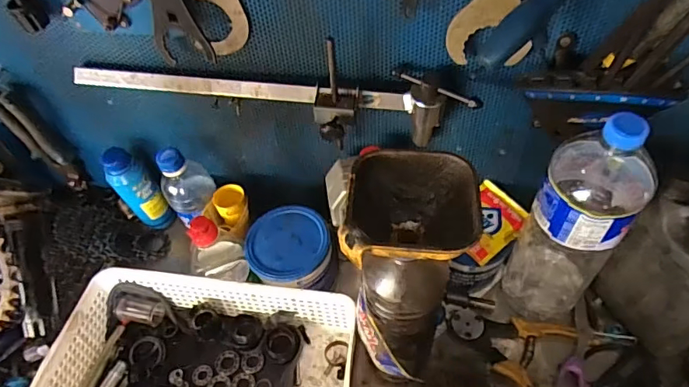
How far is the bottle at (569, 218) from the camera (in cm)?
51.0
